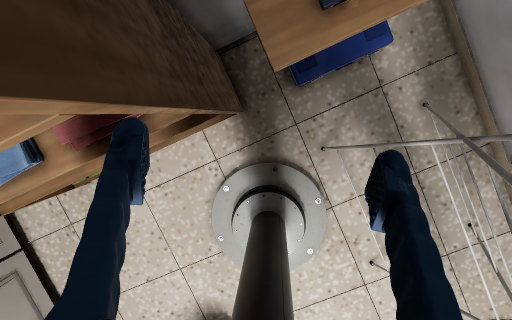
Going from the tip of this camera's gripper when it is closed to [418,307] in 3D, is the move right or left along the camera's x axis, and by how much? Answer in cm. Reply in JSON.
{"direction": "right", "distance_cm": 4.5}

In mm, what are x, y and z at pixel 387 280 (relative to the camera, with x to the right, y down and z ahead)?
(636, 583, 1488)

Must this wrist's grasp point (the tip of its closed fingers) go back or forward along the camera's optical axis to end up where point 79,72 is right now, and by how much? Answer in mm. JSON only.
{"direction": "forward", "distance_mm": 57}

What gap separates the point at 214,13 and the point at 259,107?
0.507 meters

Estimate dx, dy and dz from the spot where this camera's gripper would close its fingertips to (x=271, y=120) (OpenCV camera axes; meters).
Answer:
(0.068, -0.180, 1.230)

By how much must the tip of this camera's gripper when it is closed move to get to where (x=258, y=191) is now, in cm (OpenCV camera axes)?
(0.8, 13.9, 116.7)

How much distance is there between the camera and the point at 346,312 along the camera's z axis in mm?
1525

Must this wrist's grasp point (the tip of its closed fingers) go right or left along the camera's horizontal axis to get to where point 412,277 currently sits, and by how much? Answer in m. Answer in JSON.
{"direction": "right", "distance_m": 0.048}

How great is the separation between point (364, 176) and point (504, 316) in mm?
971

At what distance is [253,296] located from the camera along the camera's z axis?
0.710 m

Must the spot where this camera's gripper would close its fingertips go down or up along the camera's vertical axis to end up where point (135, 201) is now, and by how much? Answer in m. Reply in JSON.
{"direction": "down", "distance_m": 0.020}

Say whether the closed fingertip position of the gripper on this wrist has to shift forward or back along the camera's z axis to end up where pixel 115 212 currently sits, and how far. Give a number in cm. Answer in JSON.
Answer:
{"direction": "back", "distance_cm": 7.2}

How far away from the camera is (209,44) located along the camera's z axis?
3.912ft

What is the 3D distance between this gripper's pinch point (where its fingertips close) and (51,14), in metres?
0.198

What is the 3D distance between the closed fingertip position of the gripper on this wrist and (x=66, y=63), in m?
0.163

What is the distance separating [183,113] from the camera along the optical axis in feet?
1.720

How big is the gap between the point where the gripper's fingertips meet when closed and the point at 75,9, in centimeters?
22.8

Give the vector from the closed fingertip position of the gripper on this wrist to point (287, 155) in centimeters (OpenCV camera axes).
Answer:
(14.3, -2.0, 125.0)

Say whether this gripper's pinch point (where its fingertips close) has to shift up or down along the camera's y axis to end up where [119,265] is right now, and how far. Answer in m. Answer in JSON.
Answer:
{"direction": "down", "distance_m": 0.037}

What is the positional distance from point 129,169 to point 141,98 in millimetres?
217
